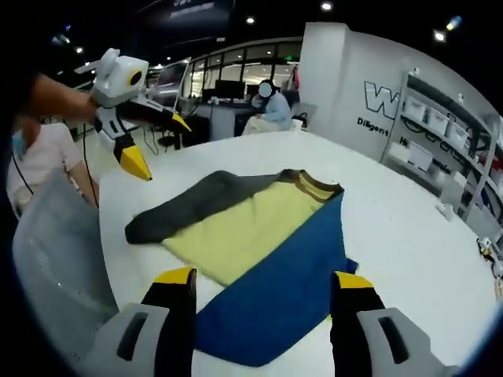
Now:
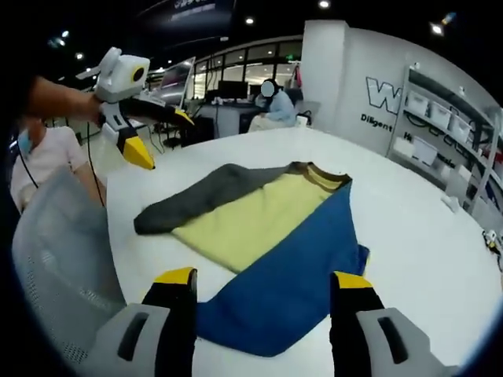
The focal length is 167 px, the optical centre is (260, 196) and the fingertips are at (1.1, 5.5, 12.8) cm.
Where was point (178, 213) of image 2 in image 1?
[169, 222]
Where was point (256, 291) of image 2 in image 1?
[245, 304]
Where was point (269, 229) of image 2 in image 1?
[258, 241]
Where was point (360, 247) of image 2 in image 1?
[348, 260]
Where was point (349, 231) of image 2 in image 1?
[338, 244]
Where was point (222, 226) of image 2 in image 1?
[212, 237]
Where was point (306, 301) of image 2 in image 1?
[296, 312]
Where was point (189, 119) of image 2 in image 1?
[185, 124]
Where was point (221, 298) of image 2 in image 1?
[210, 310]
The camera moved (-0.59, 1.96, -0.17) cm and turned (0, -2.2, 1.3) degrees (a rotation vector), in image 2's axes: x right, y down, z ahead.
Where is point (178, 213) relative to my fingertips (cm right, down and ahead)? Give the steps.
Match in image 1: (169, 222)
Lens distortion: too large to triangulate
Depth by eye ≈ 25.8 cm
Right of the camera ≈ -14.0 cm
Down from the camera ≈ 2.9 cm
Offset = (right, down, depth) − fingertips = (-14.0, 2.9, 25.8) − (1.1, 5.5, 12.8) = (-15.1, -2.6, 13.0) cm
Between the fingers? no
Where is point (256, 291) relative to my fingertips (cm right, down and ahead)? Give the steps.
Match in image 1: (245, 304)
Lens distortion: too large to triangulate
Depth by eye ≈ 17.1 cm
Right of the camera ≈ -0.5 cm
Down from the camera ≈ 11.1 cm
Offset = (right, down, depth) − fingertips = (-0.5, 11.1, 17.1) − (1.1, 5.5, 12.8) = (-1.6, 5.6, 4.3) cm
Between the fingers? no
